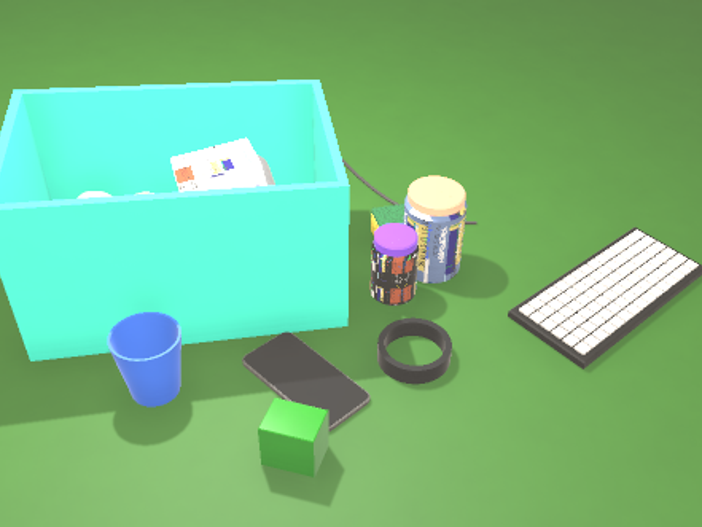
> is the keyboard at pixel (607,296) more distant from the lens than the surface at (94,508)
Yes
> So how far away from us is the jar at pixel (393,263) in this picture? Report lengths in centimetres. Tell me briefly.
Maybe 105.0 cm.
> What's the range from the camera to the surface at (174,190)? Report lengths in centimetres. Tell me briefly.
Roughly 119.7 cm.
> From the camera, how far is the surface at (409,365)? Report lengths in centimetres. Tell me briefly.
Roughly 98.6 cm.
> How much more remote from the camera is the surface at (306,35) than the surface at (397,295)? Report lengths in centimetres. Answer in a sentence.
That's about 67.1 cm.
> What is the depth value of the block at pixel (293,437)? Report lengths in centimetres. Answer in a sentence.
The block at pixel (293,437) sits about 85.6 cm away.
